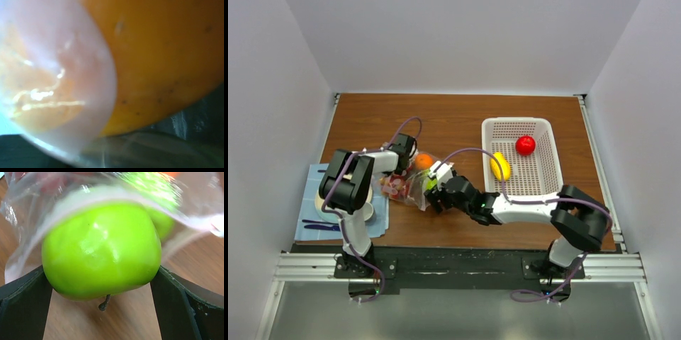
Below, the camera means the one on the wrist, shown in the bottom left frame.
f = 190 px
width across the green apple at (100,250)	5.2 centimeters
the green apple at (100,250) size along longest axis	7.6 centimeters
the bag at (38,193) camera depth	14.8 centimeters
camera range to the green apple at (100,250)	10.3 centimeters
